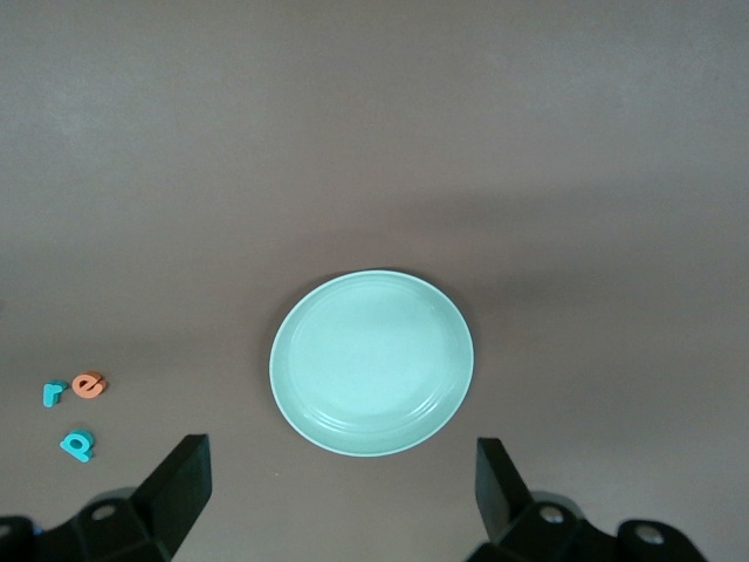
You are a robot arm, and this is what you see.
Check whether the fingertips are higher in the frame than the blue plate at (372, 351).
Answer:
no
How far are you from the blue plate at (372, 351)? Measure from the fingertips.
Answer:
29.3 centimetres
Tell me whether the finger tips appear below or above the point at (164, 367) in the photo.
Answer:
below
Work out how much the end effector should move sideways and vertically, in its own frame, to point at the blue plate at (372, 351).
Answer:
0.9 centimetres right, then 4.3 centimetres down
